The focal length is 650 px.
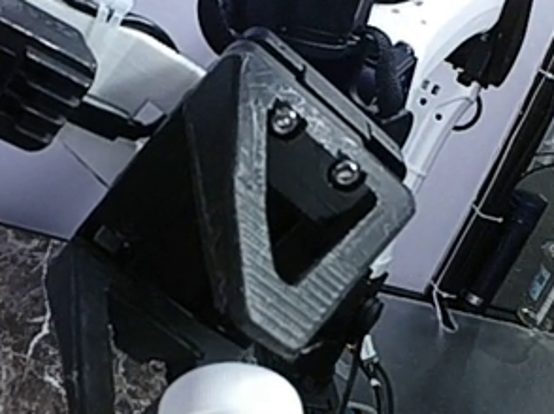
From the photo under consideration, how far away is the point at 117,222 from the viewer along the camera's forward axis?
193 mm

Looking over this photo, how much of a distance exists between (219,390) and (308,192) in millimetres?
71

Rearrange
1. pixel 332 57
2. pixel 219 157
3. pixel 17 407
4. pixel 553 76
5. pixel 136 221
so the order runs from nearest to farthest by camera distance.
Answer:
pixel 219 157
pixel 136 221
pixel 332 57
pixel 17 407
pixel 553 76

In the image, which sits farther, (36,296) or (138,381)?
(36,296)

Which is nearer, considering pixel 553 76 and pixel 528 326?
pixel 553 76

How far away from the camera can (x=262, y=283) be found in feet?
0.40

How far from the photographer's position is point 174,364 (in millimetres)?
196

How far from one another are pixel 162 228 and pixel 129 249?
13 millimetres

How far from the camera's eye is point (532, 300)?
966 mm

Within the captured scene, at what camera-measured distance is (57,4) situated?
17.8 cm

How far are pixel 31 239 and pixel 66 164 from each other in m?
0.11

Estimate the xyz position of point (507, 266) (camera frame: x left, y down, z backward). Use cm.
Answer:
(-33.2, 8.3, -88.8)

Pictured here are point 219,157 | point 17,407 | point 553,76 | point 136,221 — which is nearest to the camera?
point 219,157

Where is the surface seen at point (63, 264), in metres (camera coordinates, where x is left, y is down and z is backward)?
(0.064, 0.017, -0.187)

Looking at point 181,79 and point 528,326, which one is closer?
point 181,79

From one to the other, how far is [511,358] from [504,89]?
36.4cm

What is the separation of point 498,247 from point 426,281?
114 millimetres

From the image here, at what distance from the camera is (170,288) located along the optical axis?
0.20 m

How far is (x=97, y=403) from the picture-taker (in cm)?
14.7

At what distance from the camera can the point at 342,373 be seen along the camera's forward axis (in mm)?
653

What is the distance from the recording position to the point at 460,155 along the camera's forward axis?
819 millimetres

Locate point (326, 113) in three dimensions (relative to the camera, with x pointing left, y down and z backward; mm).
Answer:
(-14, -25, -174)

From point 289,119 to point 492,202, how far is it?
0.73 meters
